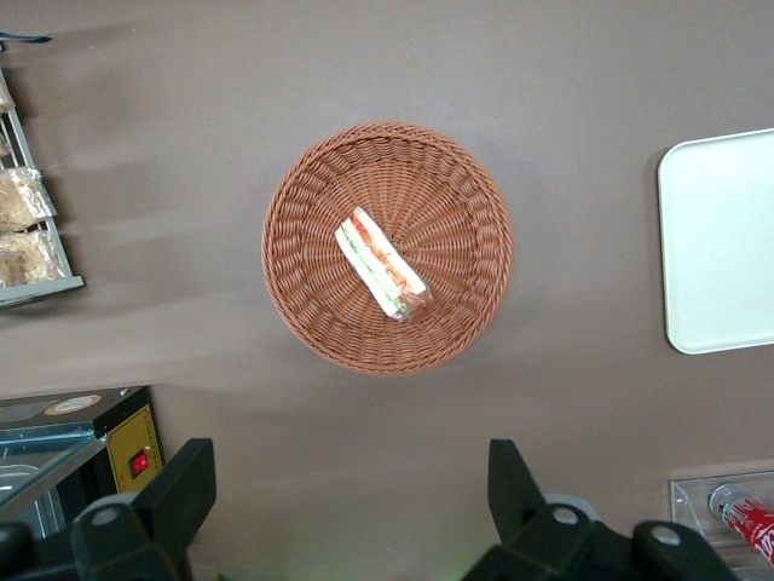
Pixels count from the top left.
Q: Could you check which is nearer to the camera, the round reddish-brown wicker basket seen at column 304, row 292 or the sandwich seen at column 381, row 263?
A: The sandwich.
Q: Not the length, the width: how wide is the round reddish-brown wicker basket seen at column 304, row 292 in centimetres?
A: 29 cm.
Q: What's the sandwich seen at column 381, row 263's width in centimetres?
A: 5 cm.
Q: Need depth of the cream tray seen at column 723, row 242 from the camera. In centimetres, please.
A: 58 cm.
